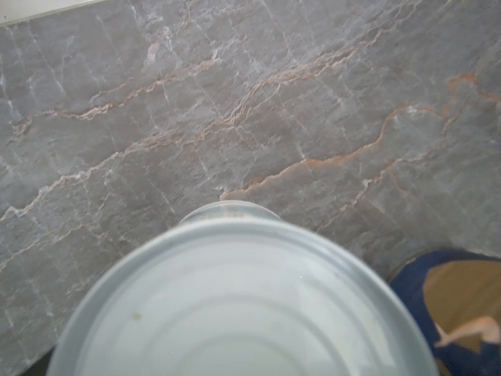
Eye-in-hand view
> Is the dark-blue can at column 466, row 309 at a distance of less than 20 centimetres from the tips of the gripper fingers? Return a boolean.
True
